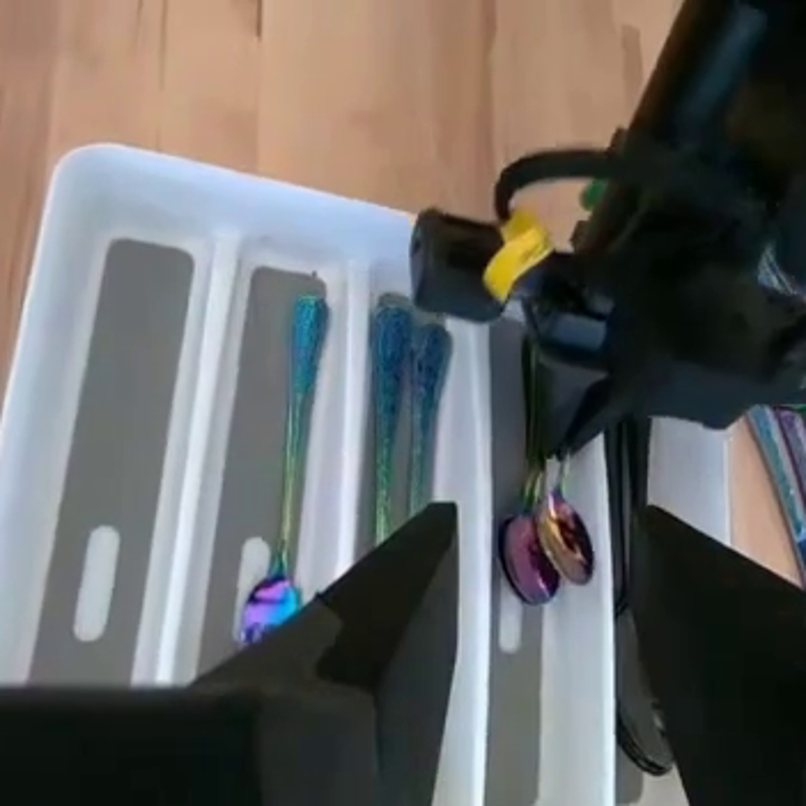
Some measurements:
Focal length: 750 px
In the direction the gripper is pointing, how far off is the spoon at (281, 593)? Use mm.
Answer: Ignoring sideways offset, the spoon at (281, 593) is ahead of the fingertips along the gripper's axis by 165 millimeters.
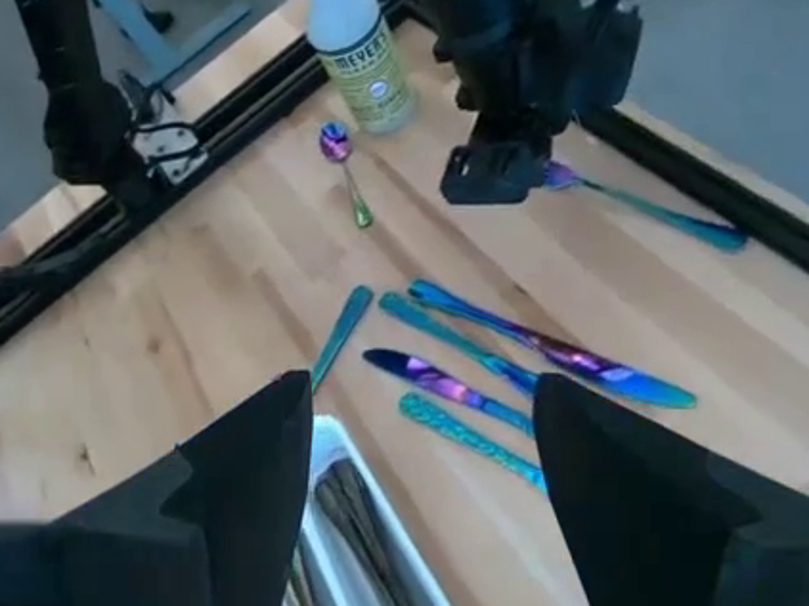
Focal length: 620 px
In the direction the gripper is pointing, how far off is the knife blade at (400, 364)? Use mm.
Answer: Ignoring sideways offset, the knife blade at (400, 364) is ahead of the fingertips along the gripper's axis by 350 millimeters.
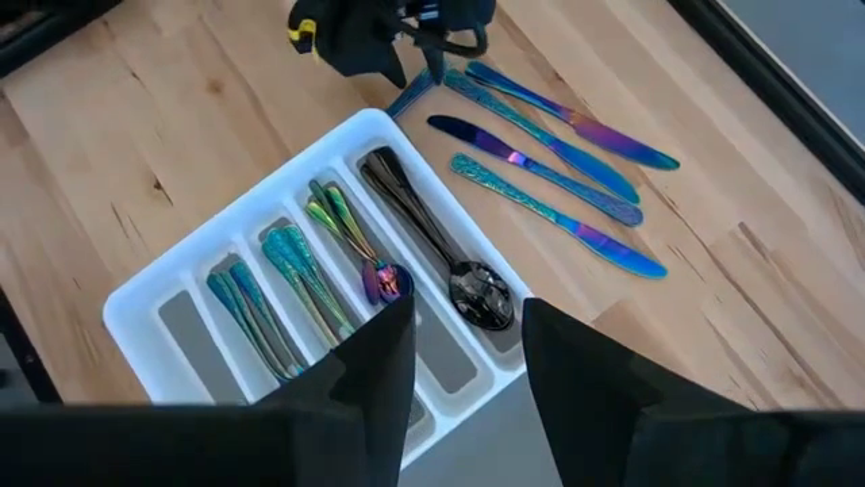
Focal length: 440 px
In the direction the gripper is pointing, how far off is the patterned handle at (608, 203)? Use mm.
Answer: Ignoring sideways offset, the patterned handle at (608, 203) is ahead of the fingertips along the gripper's axis by 310 millimeters.
